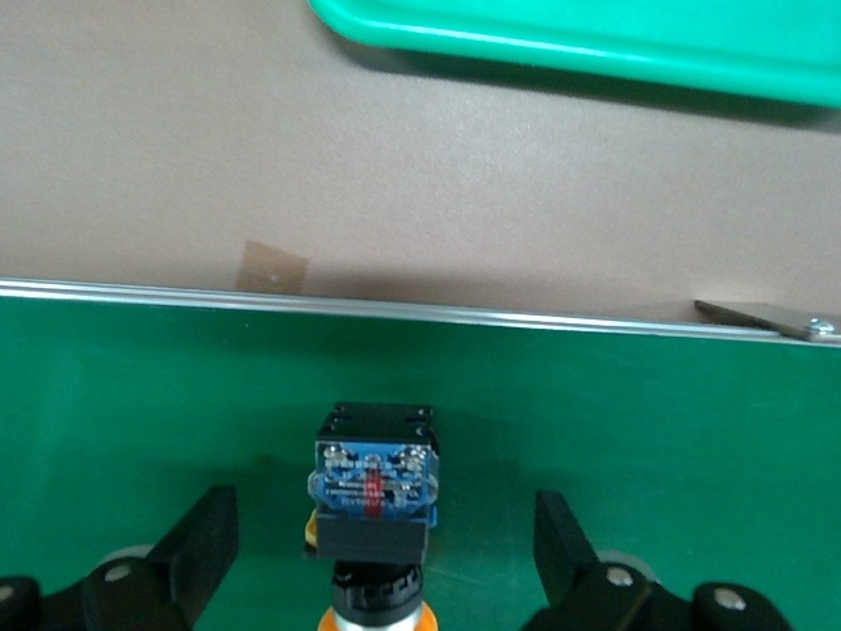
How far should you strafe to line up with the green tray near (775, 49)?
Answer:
right 15.3 centimeters
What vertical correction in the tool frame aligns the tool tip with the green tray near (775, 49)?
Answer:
up 16.2 centimeters
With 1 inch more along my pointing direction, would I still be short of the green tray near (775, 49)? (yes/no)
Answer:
yes
